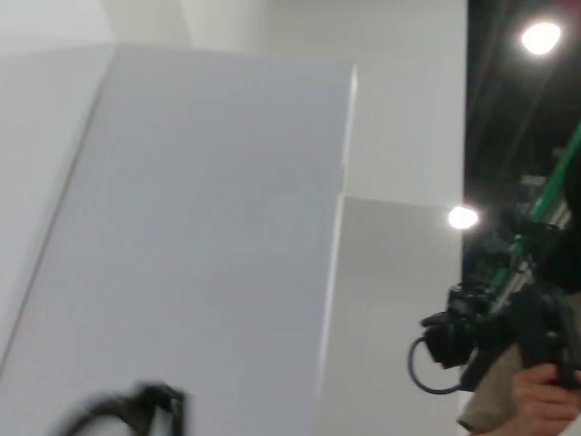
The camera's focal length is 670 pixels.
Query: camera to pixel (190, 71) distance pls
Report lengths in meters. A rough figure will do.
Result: Approx. 1.0 m.
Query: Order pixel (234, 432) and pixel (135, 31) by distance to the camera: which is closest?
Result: Pixel (234, 432).
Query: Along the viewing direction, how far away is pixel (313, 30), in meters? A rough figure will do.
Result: Approx. 2.5 m.
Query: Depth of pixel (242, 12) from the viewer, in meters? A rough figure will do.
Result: Approx. 2.0 m.
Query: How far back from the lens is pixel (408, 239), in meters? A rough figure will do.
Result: Approx. 2.0 m.
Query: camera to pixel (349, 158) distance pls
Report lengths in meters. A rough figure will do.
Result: Approx. 2.2 m.
